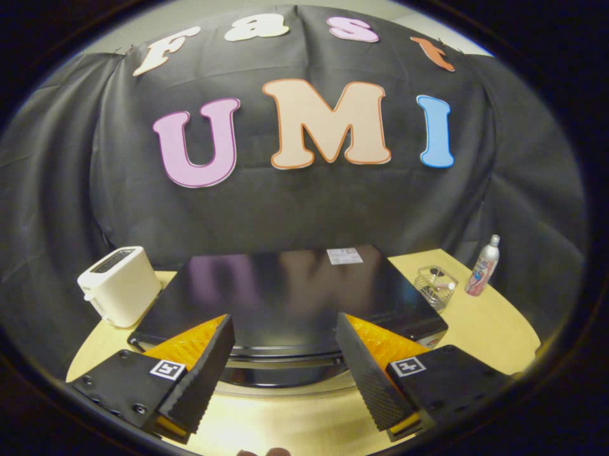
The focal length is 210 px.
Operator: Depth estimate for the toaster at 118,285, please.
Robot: Roughly 29.7 cm.
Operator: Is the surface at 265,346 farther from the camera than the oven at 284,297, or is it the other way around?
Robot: The oven at 284,297.
